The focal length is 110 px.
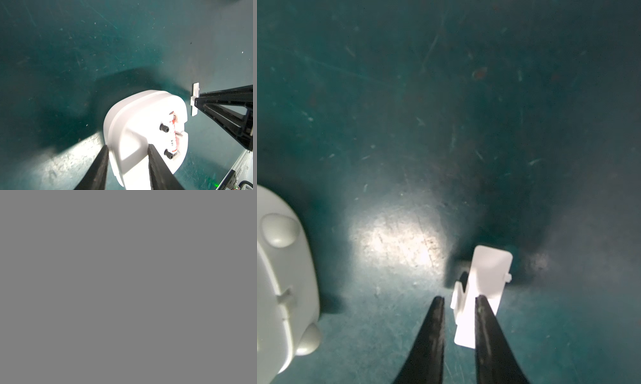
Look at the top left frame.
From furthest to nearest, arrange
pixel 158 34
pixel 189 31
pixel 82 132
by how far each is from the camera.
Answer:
pixel 189 31 → pixel 158 34 → pixel 82 132

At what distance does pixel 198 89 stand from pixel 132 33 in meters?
0.154

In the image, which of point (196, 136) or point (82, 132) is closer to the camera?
point (82, 132)

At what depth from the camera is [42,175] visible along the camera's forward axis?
0.090 m

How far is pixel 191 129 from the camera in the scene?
19.6cm

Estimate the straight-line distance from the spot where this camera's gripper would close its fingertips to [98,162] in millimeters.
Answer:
30

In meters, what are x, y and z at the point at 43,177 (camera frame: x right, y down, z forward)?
(-0.068, 0.063, 0.090)

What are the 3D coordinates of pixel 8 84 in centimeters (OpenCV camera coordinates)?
(-7.8, -0.7, 7.1)

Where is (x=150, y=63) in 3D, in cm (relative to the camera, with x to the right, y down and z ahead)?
(2.9, -3.6, 12.8)

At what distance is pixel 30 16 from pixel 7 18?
1.2cm

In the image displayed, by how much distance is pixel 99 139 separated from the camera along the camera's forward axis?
10.9cm

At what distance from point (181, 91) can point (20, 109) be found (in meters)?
0.186

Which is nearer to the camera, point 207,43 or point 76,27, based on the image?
point 76,27

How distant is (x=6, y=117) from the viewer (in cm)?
7.3

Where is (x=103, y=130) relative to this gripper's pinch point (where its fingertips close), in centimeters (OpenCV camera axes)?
(-2.5, -1.4, 1.3)

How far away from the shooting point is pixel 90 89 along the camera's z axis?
3.83 inches

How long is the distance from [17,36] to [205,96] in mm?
220

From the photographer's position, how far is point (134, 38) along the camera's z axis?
11.2 cm

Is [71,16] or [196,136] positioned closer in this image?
[71,16]

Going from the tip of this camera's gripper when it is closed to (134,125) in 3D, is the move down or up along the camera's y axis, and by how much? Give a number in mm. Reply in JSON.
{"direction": "up", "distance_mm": 25}

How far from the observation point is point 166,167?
72 mm

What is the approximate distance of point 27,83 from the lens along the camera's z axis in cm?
7.5

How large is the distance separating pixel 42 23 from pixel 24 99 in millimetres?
52

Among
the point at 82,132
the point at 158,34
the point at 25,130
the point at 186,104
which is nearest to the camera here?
the point at 25,130

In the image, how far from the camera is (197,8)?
0.517 ft

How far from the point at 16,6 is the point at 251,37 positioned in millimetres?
488

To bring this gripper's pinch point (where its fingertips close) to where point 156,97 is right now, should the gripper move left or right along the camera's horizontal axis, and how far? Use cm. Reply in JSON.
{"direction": "right", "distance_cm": 2.7}
